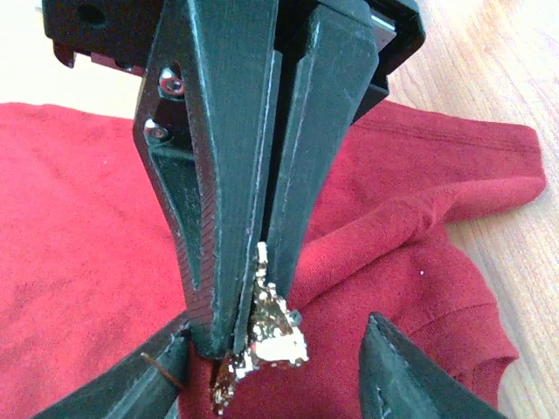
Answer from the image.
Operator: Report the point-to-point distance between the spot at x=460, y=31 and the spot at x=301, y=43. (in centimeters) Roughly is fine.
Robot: 33 cm
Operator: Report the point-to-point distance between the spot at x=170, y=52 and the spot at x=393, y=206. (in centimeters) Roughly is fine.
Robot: 13 cm
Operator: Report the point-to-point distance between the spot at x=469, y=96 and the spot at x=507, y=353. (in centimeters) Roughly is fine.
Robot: 21 cm
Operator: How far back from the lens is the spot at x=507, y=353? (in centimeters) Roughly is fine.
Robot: 14 cm
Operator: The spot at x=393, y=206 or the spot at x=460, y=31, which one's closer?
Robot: the spot at x=393, y=206
